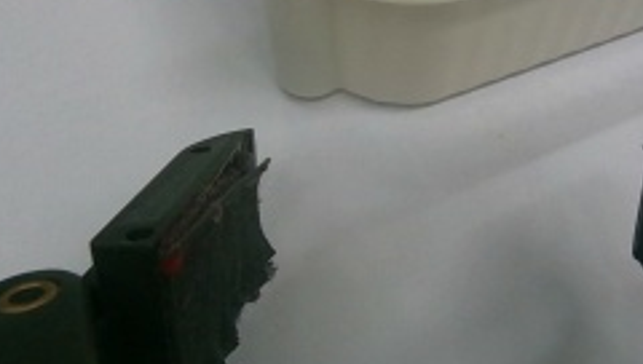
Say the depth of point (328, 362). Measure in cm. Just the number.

11.2

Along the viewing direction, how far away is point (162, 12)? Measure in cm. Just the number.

16.0

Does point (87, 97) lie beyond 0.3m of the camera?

no

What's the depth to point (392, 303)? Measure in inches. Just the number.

4.6

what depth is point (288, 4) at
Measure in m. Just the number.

0.116

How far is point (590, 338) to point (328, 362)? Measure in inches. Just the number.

2.0

